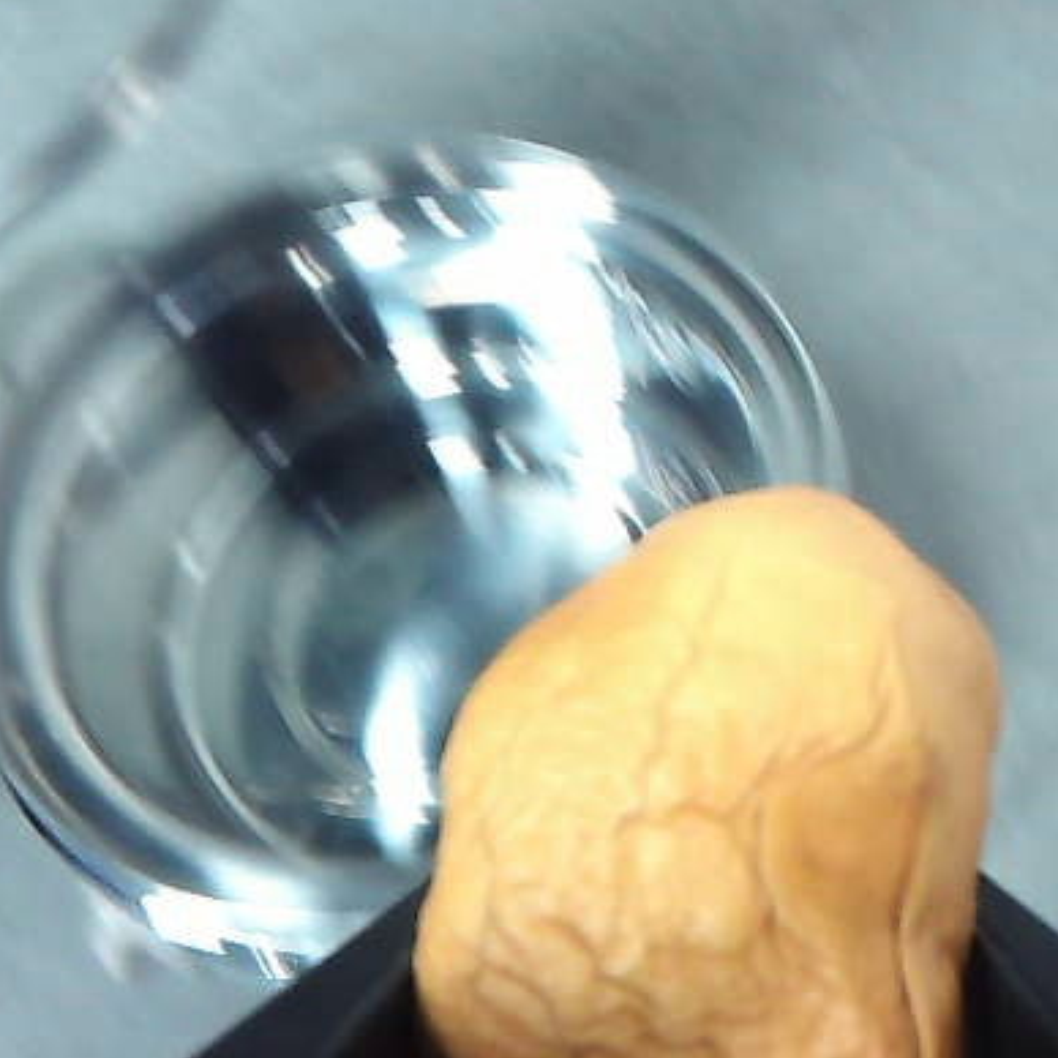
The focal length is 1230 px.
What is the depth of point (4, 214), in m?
0.540
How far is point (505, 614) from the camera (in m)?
0.446
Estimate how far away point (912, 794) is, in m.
0.099
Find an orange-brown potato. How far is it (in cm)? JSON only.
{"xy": [699, 920], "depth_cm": 9.2}
